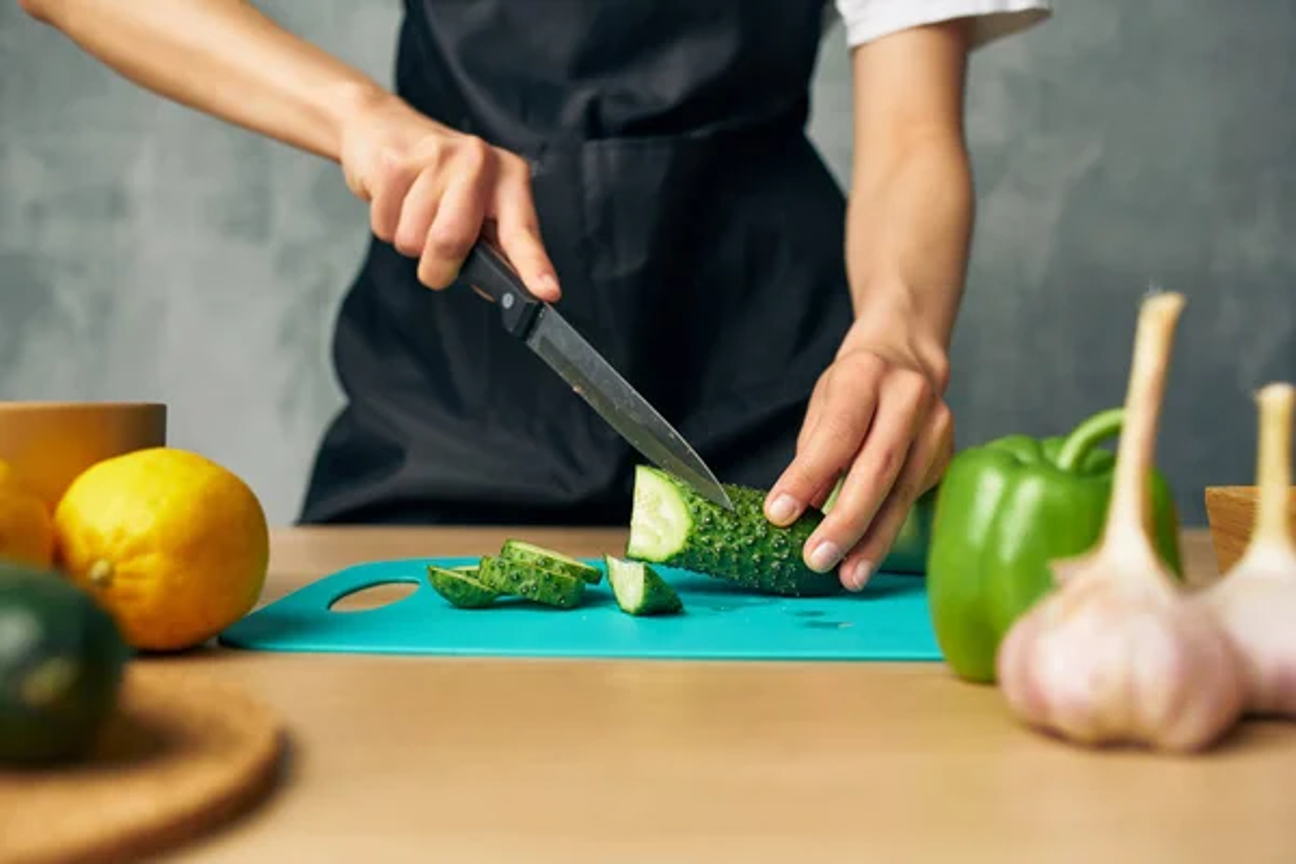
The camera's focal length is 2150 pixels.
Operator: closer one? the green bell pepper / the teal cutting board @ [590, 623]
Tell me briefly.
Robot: It's the green bell pepper.
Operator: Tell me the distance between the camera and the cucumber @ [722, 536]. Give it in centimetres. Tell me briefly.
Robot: The depth is 104 cm.
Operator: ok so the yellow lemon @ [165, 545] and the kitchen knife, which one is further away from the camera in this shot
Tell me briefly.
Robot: The kitchen knife, I'd say.
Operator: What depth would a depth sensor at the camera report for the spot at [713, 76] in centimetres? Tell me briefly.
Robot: Close to 144 cm.
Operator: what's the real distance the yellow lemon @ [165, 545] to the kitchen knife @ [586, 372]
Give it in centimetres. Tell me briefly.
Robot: approx 32 cm
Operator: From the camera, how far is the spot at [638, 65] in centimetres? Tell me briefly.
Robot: Roughly 145 cm from the viewpoint.
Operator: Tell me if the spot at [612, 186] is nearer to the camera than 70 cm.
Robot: no
